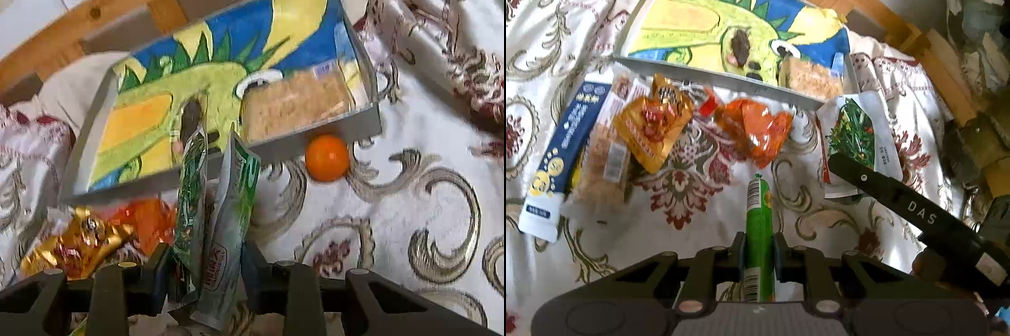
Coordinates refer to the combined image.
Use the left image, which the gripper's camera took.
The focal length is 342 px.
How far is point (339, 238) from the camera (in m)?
0.199
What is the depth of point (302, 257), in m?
0.205
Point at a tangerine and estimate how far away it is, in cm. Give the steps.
Pixel: (328, 158)
Endpoints: (326, 134), (328, 183)
Size in the image = sqrt((328 - 326)^2 + (183 - 134)^2) = 49 px
True size ≈ 3.6 cm
Depth = focal length * true size / size in the image = 342 * 3.6 / 49 = 25.1 cm
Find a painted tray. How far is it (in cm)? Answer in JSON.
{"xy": [369, 123], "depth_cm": 23.5}
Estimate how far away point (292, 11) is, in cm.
38.9
